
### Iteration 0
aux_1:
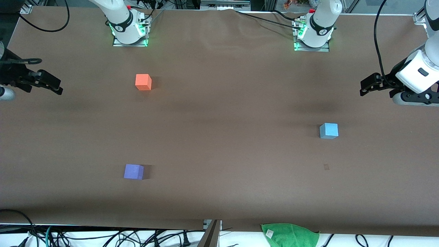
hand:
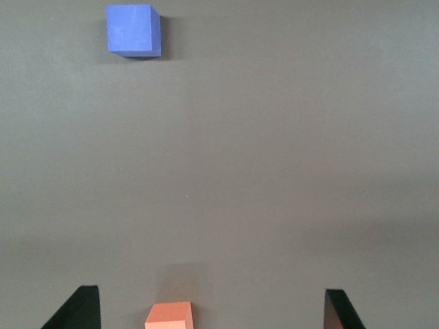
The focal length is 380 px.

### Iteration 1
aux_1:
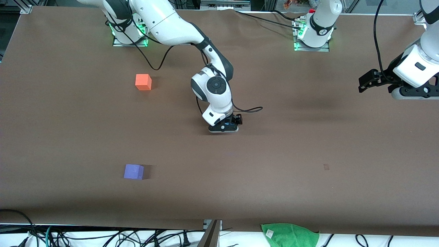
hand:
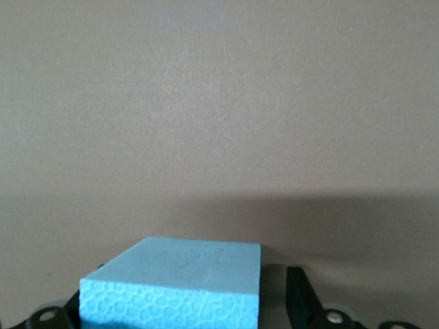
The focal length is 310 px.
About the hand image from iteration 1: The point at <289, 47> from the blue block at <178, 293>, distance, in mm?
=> 119
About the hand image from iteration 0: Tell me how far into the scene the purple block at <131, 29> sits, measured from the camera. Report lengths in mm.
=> 511
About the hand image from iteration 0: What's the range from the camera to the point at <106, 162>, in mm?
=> 599
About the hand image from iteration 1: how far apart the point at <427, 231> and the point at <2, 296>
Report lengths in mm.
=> 222
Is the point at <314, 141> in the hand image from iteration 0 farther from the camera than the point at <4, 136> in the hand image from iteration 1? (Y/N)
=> Y.
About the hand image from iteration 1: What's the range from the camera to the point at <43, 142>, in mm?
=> 167
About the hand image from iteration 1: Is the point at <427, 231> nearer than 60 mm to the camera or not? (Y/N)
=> N.
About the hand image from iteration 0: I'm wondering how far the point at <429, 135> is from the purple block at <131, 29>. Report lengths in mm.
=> 465
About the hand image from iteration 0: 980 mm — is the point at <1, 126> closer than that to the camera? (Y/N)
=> Y.
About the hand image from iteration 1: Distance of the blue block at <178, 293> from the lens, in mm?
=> 100
